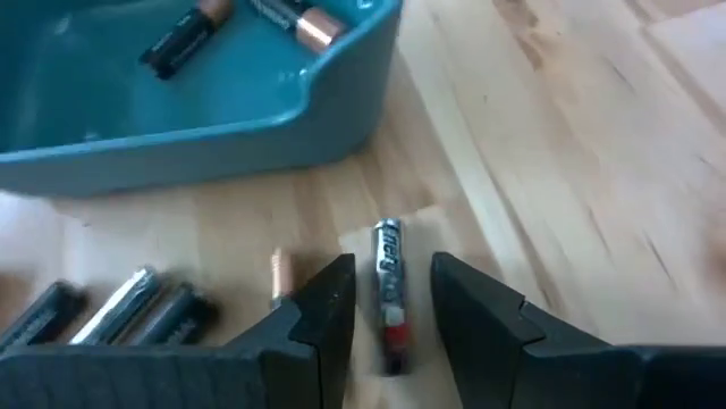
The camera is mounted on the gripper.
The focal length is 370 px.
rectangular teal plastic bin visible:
Yes.
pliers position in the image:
No pliers visible.
